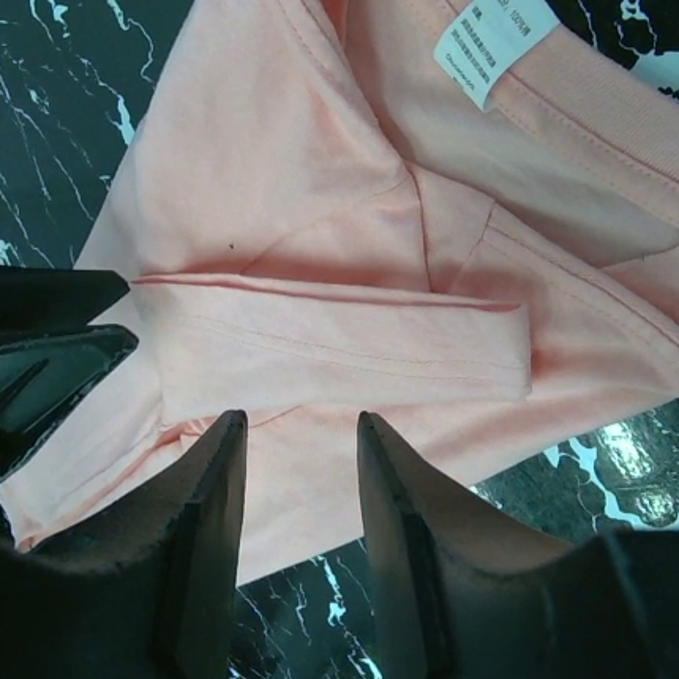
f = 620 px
Relative to the jaws, the side-to-side position of the white tag at 510,18 is 5.9 cm right.
The along-axis distance from the fingertips to the salmon-pink t-shirt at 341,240 works out to 9.9 cm.
The remaining forward travel before the fingers are even with the white tag at 510,18 is 9.8 cm.
The arm's lateral step to align the jaws with the salmon-pink t-shirt is 1.5 cm right.
